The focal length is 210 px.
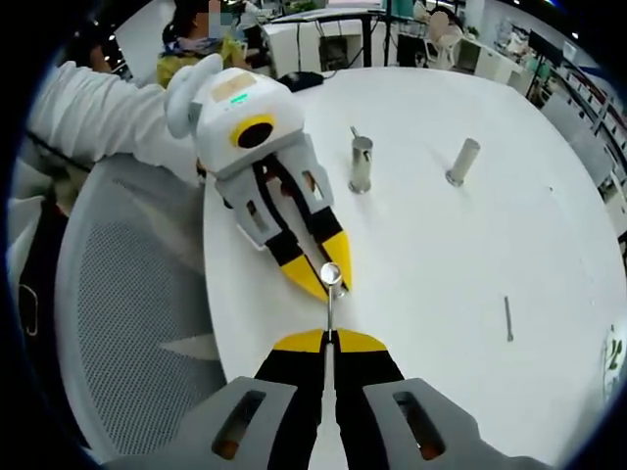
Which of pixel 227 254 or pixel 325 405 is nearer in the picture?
pixel 325 405

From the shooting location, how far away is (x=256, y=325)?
173 mm

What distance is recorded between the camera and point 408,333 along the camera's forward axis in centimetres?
15.8

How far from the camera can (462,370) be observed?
0.435ft

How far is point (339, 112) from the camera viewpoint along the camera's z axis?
0.298 metres

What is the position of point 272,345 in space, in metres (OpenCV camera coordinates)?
(-0.045, 0.096, 0.165)

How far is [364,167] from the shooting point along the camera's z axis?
0.188 meters

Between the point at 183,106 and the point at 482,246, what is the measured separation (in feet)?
0.948

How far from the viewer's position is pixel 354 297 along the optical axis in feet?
0.582

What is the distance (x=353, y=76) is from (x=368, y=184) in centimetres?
34.8

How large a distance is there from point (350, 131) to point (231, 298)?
0.870 ft

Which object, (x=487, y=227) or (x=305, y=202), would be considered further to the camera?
(x=487, y=227)

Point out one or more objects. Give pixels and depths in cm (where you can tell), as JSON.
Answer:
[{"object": "thin cotter pin", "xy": [329, 308]}, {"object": "held pin", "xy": [331, 273], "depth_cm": 12.5}]

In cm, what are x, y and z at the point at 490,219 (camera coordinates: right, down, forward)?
(20.6, -2.3, 19.4)

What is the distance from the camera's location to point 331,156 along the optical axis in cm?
25.2

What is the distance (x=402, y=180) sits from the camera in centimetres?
22.6

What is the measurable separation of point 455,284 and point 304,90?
42.7 cm

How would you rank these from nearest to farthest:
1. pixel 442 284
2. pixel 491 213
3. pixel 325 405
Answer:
pixel 325 405
pixel 442 284
pixel 491 213
